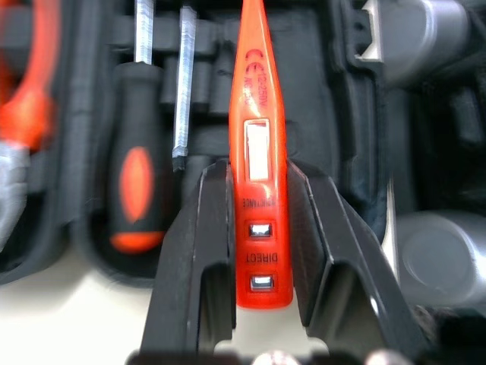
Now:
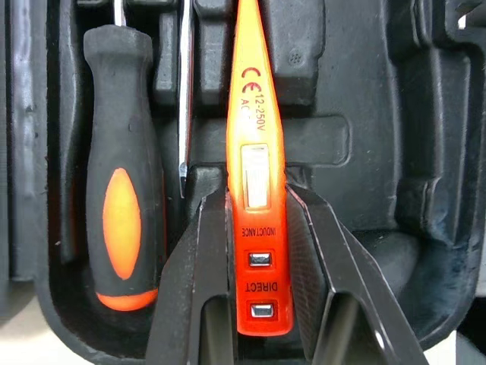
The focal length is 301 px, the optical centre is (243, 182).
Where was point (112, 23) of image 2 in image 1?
[134, 61]
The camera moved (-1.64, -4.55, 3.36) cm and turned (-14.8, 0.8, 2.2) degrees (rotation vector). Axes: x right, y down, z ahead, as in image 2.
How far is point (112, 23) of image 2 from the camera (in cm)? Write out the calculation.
In image 1: (134, 61)
Lens distortion: small
With the camera's turn undone = (134, 61) rotated by (14.8, -0.8, -2.2) degrees = (105, -38)
Parallax in y = -38 - 23 = -61 px
Pixels from centre = -38 - 182 = -220 px
Depth = (focal length * move down - pixels from centre * move ahead) / parallax = (301 * (-4.55) - (-220) * 3.36) / (-61) = (-1369.55 - (-739.2)) / (-61) = -630.35 / (-61) = 10.3 cm
